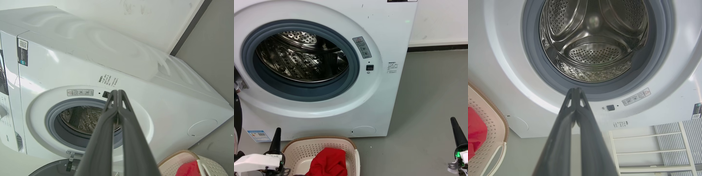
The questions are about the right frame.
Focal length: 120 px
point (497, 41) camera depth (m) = 0.298
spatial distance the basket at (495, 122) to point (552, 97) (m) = 0.209
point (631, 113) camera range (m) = 0.391
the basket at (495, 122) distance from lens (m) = 0.387
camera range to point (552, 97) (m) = 0.405
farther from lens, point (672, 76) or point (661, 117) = point (661, 117)
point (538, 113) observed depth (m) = 0.434
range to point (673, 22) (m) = 0.245
